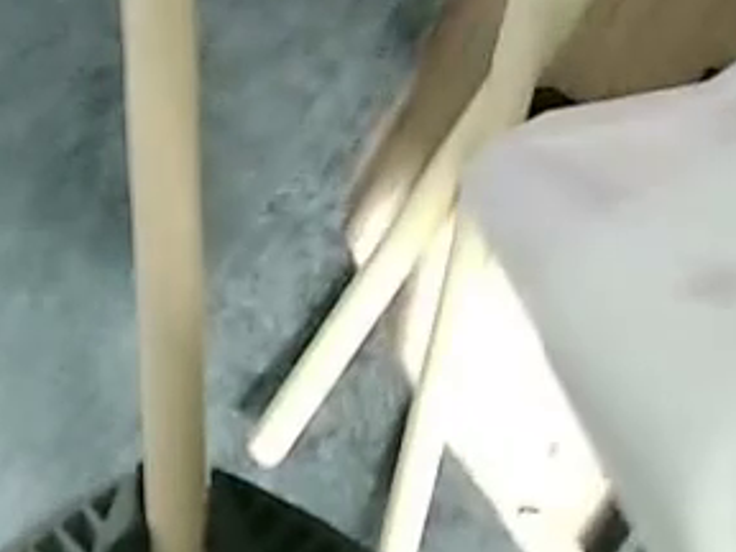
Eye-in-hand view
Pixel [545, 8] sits 0.145 metres from the camera.
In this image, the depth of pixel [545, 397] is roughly 0.170 metres.
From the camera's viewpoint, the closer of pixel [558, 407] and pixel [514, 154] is pixel [514, 154].
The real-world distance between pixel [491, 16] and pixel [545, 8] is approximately 0.008 metres.
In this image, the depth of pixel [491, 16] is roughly 0.150 metres.
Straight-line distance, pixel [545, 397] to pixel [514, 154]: 0.049 metres.
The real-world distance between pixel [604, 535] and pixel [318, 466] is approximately 0.046 metres.
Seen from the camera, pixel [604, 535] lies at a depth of 0.179 metres.
